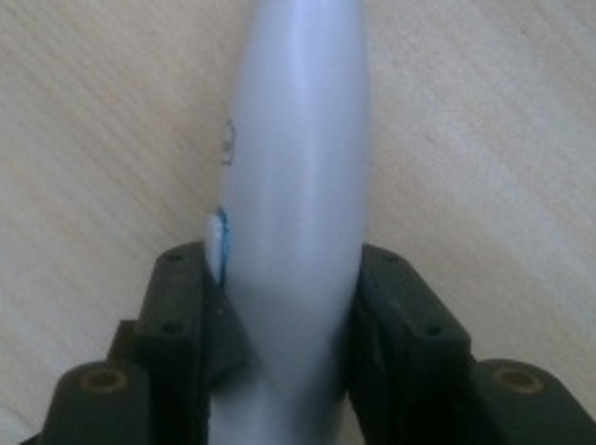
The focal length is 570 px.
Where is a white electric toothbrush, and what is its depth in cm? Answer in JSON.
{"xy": [287, 225], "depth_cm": 8.2}
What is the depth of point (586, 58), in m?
0.10
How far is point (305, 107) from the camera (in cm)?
7.9
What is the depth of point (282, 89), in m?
0.08
